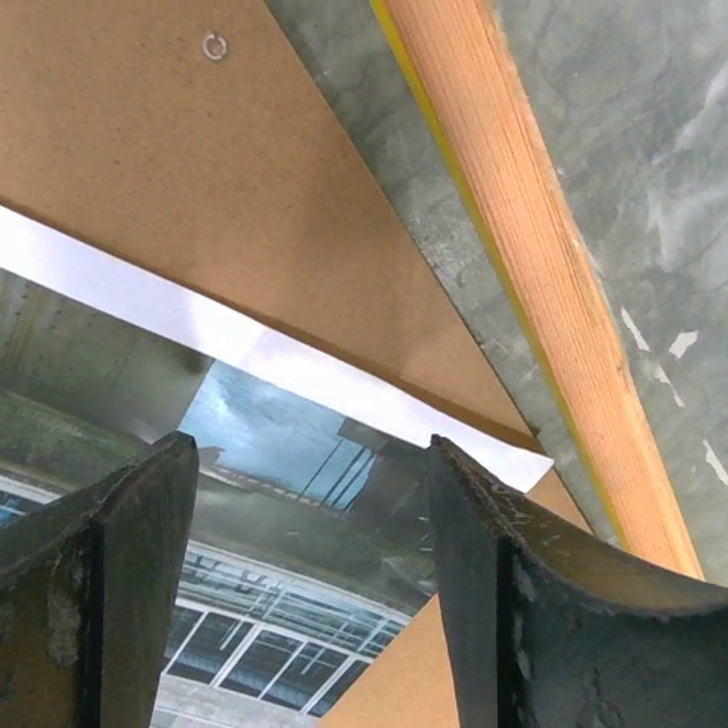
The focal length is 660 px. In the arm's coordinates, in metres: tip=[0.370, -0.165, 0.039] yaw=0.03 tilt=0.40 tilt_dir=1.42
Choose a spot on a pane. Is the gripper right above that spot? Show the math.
Pane: at (200, 660)
Where the gripper would land: (305, 394)
Gap right in the picture ≈ -0.036 m
Gap up in the picture ≈ -0.107 m
Picture right, in the arm's axes = (cos(yaw), sin(yaw)) = (cos(0.03), sin(0.03)) = (1.000, 0.030)
Picture up, in the arm's axes = (-sin(yaw), cos(yaw)) = (-0.030, 1.000)
Move = gap right × picture right + gap up × picture up = -0.036 × (1.000, 0.030) + (-0.107) × (-0.030, 1.000) = (-0.033, -0.108) m
Goal = tip + move = (0.370, -0.165) + (-0.033, -0.108) = (0.337, -0.273) m
Length of the move = √((-0.033)² + (-0.108)²) = 0.113 m
Lined up (within 0.02 m)? 0.113 ≥ 0.02, so no
